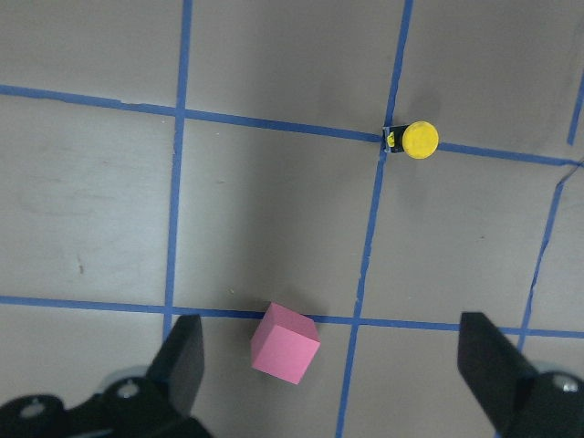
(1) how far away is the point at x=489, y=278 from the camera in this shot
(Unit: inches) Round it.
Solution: Around 23 in.
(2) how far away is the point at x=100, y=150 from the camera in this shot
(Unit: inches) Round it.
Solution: Around 19 in.
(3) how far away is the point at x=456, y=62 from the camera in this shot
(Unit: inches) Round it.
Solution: Around 20 in.
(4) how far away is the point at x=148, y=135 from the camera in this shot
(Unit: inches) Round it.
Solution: Around 19 in.
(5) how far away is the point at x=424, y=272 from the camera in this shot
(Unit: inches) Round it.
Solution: Around 22 in.
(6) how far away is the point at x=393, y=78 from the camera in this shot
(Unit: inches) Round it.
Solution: Around 19 in.
